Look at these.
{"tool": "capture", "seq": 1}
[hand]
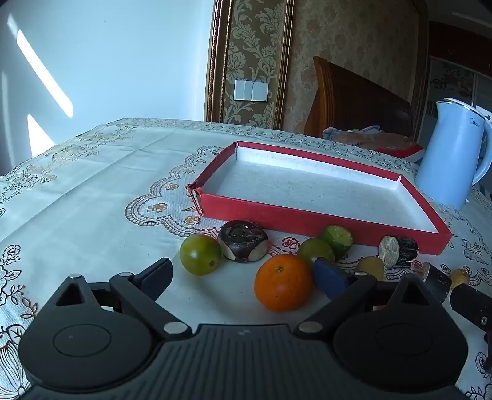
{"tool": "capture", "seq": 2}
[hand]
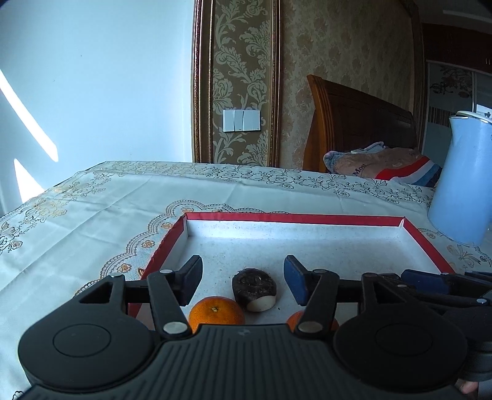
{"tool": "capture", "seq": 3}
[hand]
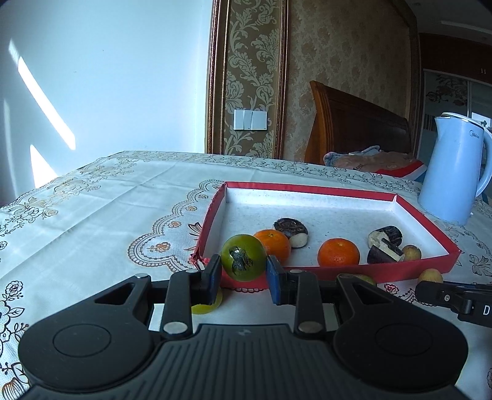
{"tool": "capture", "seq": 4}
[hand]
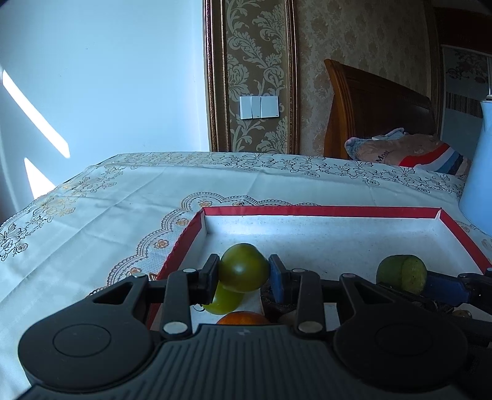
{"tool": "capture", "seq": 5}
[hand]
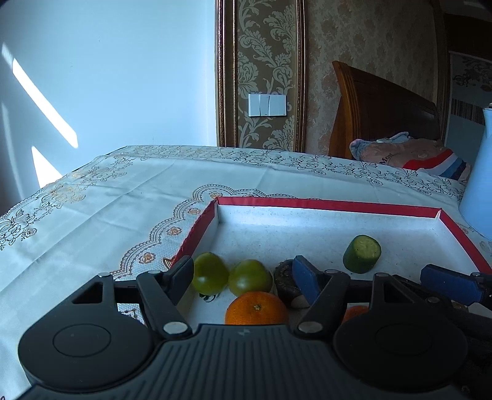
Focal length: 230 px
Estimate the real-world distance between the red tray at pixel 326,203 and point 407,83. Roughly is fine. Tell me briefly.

Approximately 195 cm.

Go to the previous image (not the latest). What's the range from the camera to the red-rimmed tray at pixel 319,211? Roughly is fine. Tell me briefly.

It's about 24 cm away.

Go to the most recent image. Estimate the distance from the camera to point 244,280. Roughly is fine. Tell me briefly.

Depth: 16 cm.

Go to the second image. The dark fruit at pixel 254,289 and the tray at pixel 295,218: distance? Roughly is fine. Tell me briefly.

~13 cm

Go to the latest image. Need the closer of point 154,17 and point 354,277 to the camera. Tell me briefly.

Closer: point 354,277

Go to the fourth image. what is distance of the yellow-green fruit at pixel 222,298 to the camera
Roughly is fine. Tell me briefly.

About 14 cm.

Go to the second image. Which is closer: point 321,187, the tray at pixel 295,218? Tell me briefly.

The tray at pixel 295,218 is in front.

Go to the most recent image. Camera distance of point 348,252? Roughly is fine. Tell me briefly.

I'd say 20 cm.

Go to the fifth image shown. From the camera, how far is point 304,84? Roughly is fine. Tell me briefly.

Depth: 89 cm.

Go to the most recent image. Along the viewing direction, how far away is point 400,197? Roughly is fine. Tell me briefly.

Roughly 35 cm.

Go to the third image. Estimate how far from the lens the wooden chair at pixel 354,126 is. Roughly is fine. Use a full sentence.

The camera is 134 cm from the wooden chair at pixel 354,126.

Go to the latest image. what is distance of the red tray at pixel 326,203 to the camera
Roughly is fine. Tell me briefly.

I'd estimate 26 cm.

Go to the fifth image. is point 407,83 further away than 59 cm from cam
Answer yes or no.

Yes

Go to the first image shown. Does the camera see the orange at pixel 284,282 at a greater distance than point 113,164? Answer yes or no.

No

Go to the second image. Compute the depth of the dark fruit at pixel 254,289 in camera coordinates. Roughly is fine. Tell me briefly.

Approximately 19 cm.

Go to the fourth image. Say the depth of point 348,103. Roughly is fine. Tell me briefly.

I'd estimate 98 cm.

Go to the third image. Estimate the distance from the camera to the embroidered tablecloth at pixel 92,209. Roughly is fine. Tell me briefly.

31 cm from the camera.

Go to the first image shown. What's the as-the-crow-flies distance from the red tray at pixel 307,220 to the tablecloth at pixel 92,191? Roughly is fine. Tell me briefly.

Straight line: 28 cm.

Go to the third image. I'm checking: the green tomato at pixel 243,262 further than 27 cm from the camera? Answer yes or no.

No

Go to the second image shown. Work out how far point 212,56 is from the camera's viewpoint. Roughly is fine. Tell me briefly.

I'd say 74 cm.

